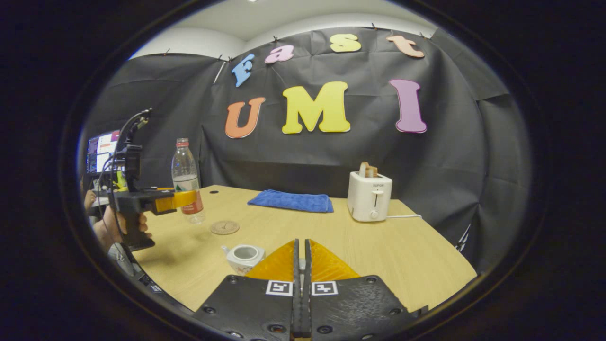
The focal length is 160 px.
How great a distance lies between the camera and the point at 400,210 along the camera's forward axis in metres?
0.508

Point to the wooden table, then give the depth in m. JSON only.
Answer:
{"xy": [388, 255], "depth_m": 0.256}

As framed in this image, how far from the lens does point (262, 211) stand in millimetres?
544

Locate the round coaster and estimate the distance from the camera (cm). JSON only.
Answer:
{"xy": [224, 228], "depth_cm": 37.9}

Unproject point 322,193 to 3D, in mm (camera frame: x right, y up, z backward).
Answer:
(89, -106, -737)

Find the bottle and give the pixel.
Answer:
(186, 183)

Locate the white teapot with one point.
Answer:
(245,257)

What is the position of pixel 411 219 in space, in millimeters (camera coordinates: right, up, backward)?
(386, -183, -424)

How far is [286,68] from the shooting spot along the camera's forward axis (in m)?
0.718

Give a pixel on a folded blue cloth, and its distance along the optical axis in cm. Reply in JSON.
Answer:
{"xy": [291, 201], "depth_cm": 62.3}

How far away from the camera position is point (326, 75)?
0.631m

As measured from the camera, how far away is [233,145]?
88.3 cm

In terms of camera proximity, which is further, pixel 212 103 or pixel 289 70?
pixel 212 103

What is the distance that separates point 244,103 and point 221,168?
53.6 centimetres

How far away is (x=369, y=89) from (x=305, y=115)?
1.181ft

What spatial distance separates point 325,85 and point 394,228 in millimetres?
770

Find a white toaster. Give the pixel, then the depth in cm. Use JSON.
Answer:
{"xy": [370, 202], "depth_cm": 43.1}

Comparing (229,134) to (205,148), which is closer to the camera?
(229,134)

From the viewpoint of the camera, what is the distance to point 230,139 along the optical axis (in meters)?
0.892

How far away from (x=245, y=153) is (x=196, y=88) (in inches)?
35.47

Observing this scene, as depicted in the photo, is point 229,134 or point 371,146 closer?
point 371,146

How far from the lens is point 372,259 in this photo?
256 millimetres

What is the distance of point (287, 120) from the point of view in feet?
2.484
